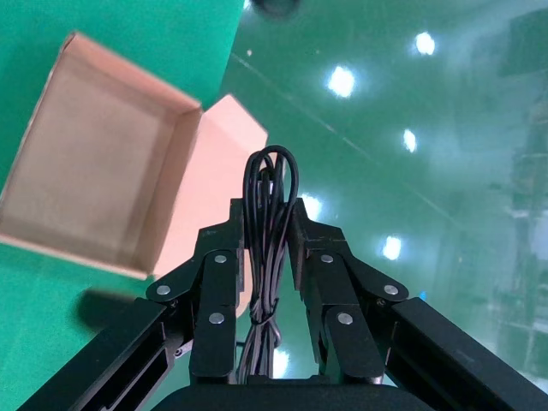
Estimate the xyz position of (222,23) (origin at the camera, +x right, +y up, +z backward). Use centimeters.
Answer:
(-8.0, 27.9, -56.8)

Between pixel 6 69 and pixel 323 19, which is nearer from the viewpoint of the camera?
pixel 6 69

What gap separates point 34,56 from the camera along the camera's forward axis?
400mm

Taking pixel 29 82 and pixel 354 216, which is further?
pixel 354 216

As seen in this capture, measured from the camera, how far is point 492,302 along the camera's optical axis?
2.739m

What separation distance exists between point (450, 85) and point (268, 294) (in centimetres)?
259.0

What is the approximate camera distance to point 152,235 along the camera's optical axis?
461mm

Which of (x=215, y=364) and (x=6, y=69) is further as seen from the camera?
(x=6, y=69)

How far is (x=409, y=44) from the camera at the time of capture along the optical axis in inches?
81.27

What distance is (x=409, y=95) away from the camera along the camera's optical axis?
2064mm

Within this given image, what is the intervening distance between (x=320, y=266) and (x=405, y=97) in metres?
2.130

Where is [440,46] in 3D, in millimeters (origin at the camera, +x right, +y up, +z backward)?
(979, 938, -2282)

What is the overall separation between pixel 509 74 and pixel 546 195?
1098 millimetres

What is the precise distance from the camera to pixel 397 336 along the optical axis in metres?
0.095

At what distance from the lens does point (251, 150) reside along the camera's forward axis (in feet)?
1.926

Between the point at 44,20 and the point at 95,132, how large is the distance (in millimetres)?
134

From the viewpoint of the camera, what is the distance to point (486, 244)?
2661 mm

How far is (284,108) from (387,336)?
143.8 centimetres

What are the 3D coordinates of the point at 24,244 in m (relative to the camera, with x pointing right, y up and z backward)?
(-0.260, -0.041, -0.367)

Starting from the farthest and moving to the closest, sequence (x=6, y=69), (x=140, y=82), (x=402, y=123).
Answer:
(x=402, y=123) → (x=140, y=82) → (x=6, y=69)

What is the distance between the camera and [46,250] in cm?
37.6

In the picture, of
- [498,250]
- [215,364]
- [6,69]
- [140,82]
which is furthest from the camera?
[498,250]

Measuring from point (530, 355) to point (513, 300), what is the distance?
1.718 feet
